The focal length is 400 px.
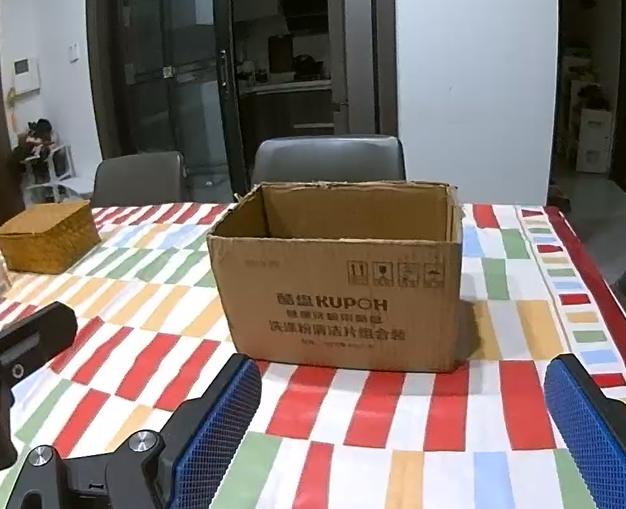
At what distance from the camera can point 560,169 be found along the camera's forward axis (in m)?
3.069

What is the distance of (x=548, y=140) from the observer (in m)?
1.291

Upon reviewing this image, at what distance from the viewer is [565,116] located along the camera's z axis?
3015mm

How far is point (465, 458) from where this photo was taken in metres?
0.289

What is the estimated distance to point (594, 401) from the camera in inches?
3.02

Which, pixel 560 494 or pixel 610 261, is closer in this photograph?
pixel 560 494

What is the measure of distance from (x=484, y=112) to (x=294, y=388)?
1308 millimetres

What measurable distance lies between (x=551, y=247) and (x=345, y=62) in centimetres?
138.2

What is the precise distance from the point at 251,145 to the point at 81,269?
10.381ft

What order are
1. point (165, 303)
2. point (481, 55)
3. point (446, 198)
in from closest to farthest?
point (446, 198)
point (165, 303)
point (481, 55)

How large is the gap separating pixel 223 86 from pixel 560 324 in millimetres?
1674

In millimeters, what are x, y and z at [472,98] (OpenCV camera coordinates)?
(562, -574, 1317)

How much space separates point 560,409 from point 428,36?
1.464 meters

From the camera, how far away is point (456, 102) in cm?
134.3

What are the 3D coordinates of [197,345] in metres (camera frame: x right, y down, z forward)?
(-0.145, 0.110, 0.477)

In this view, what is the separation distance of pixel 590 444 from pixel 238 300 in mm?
354

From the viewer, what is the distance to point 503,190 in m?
1.443

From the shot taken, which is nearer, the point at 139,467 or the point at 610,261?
the point at 139,467

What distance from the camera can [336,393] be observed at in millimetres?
382

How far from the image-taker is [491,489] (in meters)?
0.257

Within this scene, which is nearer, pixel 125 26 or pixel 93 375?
pixel 93 375

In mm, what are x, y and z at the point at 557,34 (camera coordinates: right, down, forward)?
(832, -801, 1094)

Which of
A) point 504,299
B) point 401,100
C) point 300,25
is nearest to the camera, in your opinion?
point 504,299
